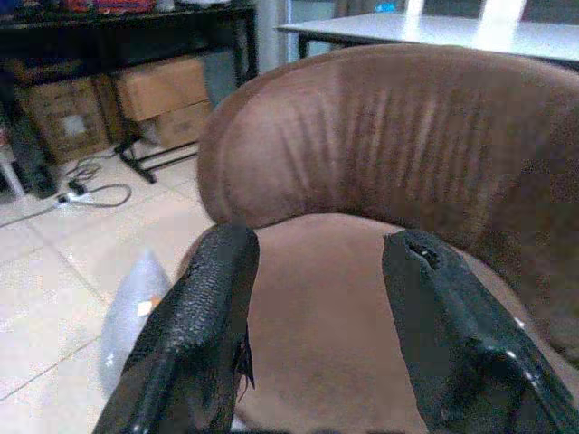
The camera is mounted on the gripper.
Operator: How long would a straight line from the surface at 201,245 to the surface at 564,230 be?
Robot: Just about 65.6 cm.
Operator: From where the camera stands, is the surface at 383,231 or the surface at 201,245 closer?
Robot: The surface at 201,245 is the nearer one.
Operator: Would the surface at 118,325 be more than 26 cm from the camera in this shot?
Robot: Yes
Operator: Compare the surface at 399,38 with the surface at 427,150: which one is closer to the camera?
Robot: The surface at 427,150, I think.
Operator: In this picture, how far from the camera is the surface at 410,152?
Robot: It's roughly 77.4 cm from the lens.
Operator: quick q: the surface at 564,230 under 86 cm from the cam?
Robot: Yes
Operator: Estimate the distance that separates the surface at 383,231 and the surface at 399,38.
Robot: It's about 50.8 cm.
